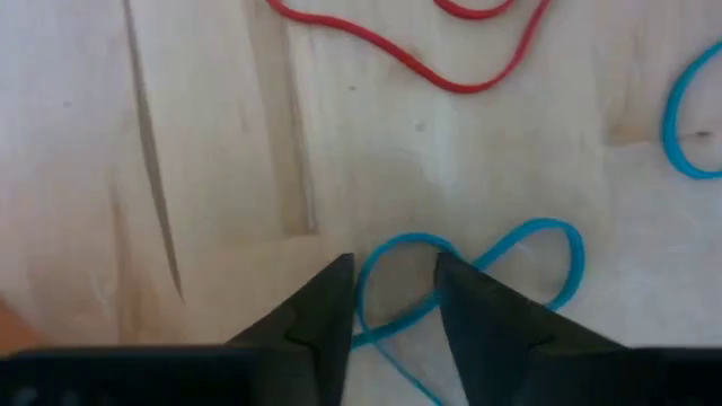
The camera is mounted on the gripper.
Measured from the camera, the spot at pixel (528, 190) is 3.8 inches away.
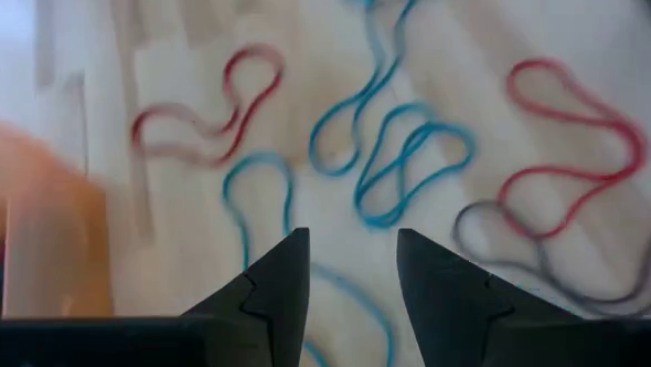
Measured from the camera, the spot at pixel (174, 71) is 10.1 inches away.
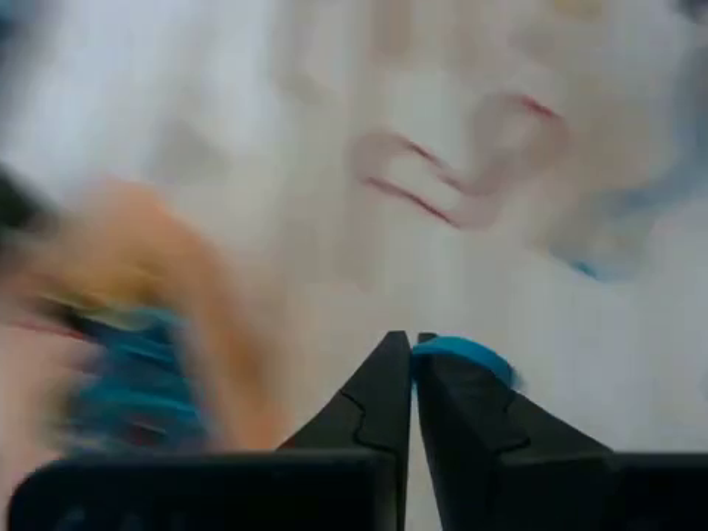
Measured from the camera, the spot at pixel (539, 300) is 9.2 inches away.
